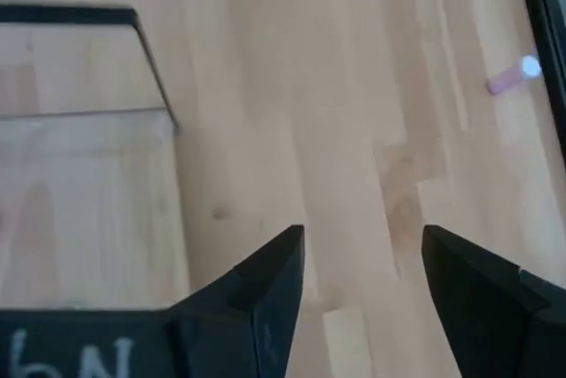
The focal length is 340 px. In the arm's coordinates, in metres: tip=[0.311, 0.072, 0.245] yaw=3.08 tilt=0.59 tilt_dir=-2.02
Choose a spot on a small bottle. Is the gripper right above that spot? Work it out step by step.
Small bottle: at (523, 71)
Where the gripper would land: (274, 248)
Gap right in the image: about 0.283 m
Gap up in the image: about 0.210 m
Image right, in the arm's axes = (cos(yaw), sin(yaw)) = (cos(3.08), sin(3.08)) = (-0.998, 0.062)
Image up, in the arm's axes = (-sin(yaw), cos(yaw)) = (-0.062, -0.998)
Move = gap right * image right + gap up * image up = 0.283 * (-0.998, 0.062) + 0.210 * (-0.062, -0.998) = (-0.295, -0.192) m
New position = tip + move = (0.311, 0.072) + (-0.295, -0.192) = (0.016, -0.120) m
Distance to move = sqrt((-0.295)^2 + (-0.192)^2) = 0.352 m
Lined up (within 0.02 m)? 0.352 >= 0.02, so no
